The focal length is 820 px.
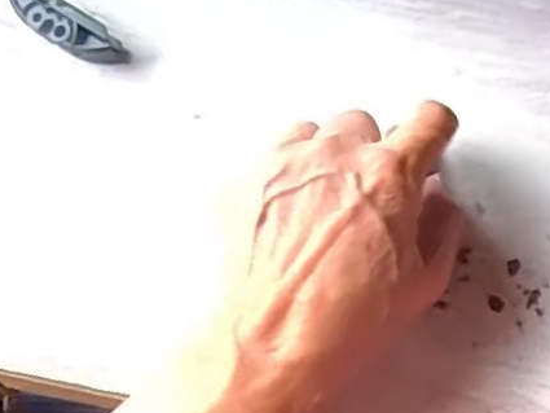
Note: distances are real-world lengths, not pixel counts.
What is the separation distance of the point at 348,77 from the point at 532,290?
0.144 metres

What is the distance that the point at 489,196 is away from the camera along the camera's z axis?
0.392 metres

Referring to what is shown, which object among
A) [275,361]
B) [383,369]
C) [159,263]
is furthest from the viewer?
[159,263]

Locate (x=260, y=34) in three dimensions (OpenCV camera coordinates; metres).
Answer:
(-0.007, -0.091, 0.442)

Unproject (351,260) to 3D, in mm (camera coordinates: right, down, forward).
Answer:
(29, 21, 310)

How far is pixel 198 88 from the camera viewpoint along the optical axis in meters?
0.428

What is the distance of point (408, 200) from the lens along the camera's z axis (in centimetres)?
31.8

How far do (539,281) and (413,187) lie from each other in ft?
0.306

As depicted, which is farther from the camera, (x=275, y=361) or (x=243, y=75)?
(x=243, y=75)

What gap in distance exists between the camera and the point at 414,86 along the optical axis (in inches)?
16.68

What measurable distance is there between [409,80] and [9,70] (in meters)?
0.209

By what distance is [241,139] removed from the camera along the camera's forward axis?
0.413 meters

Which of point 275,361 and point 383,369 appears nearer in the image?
point 275,361

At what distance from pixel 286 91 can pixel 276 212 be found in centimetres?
11.9

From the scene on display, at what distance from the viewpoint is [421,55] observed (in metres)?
0.433

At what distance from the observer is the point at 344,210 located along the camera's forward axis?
12.38 inches

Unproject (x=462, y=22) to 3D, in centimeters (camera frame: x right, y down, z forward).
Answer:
(10.1, -9.9, 44.4)

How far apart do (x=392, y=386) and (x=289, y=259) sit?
77 millimetres

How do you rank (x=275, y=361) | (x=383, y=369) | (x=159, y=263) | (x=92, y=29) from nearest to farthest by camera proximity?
(x=275, y=361) < (x=383, y=369) < (x=159, y=263) < (x=92, y=29)

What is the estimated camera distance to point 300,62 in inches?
17.05

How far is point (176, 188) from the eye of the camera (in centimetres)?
40.4

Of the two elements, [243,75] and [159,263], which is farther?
[243,75]

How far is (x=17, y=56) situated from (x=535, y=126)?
271mm
